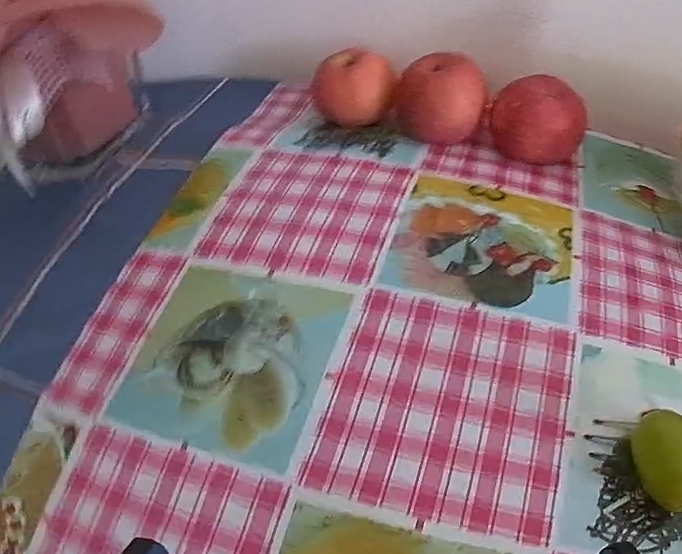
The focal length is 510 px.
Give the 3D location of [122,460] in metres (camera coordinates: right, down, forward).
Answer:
(-0.117, 0.090, 0.237)

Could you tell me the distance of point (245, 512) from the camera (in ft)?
0.705

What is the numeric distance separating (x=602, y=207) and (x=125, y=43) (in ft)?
1.166

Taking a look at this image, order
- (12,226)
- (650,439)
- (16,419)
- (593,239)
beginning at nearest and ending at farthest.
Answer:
(650,439)
(16,419)
(593,239)
(12,226)

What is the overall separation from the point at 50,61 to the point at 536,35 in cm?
39.0

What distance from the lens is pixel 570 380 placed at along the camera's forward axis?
24.8 cm

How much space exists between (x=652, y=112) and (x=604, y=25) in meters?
0.093

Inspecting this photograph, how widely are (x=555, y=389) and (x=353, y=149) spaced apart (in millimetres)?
244

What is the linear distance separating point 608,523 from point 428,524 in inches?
3.50

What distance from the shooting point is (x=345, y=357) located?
0.269 m

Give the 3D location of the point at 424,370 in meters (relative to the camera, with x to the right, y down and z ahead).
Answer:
(0.044, 0.048, 0.260)

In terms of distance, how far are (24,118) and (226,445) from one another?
0.921 feet

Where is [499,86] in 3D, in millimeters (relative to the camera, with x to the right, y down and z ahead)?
(142, -185, 438)

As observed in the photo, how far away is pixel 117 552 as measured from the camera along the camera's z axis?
20.3cm

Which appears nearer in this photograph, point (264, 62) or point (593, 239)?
point (593, 239)

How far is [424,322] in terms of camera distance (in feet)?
0.918

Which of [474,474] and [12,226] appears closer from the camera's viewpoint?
[474,474]

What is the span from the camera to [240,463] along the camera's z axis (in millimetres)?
232

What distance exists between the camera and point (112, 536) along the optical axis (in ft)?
0.685

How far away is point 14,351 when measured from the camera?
0.296 meters

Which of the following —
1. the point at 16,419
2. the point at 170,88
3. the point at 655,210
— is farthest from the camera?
the point at 170,88

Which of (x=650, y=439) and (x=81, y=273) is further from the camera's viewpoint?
(x=81, y=273)

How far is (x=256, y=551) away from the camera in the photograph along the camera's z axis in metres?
0.202
